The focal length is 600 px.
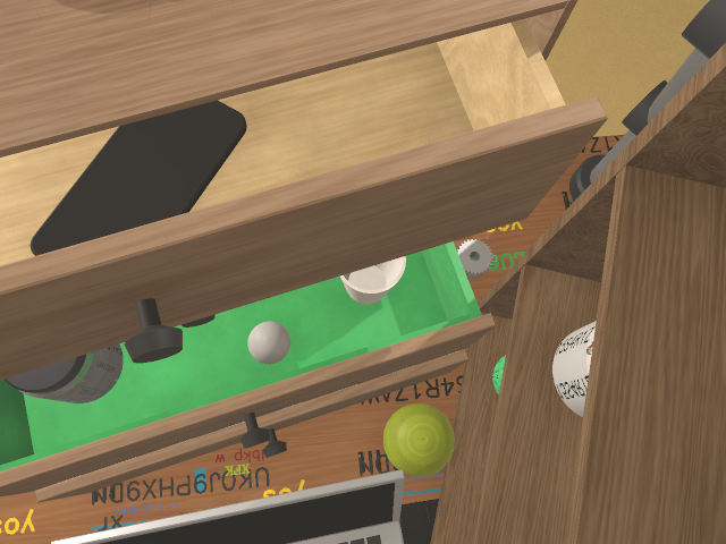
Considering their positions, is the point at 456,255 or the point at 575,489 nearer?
the point at 575,489

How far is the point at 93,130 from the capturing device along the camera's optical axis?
0.835 ft

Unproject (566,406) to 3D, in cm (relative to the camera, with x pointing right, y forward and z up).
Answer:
(18.2, 53.9, -12.0)

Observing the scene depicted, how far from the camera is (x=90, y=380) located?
0.551m

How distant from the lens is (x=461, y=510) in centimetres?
71.1

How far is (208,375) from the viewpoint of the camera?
62.0 centimetres

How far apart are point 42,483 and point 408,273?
404 millimetres

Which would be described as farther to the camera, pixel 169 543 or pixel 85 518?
pixel 85 518

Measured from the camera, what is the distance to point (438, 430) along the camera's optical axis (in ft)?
2.233

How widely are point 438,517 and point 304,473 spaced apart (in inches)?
6.58

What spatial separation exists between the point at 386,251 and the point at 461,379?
45.5 centimetres

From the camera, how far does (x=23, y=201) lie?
1.248 ft

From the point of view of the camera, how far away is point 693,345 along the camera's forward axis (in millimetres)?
340

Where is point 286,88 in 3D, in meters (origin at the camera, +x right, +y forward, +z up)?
(-0.052, 0.409, 0.124)

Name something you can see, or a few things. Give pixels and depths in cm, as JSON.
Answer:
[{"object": "gear", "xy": [478, 254], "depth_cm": 79.6}, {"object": "ball", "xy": [269, 342], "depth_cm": 58.9}, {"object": "phone", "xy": [144, 175], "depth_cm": 37.9}]

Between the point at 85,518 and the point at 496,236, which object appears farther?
the point at 496,236

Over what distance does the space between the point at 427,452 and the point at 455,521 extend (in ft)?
0.347

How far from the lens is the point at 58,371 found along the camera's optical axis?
0.517 meters
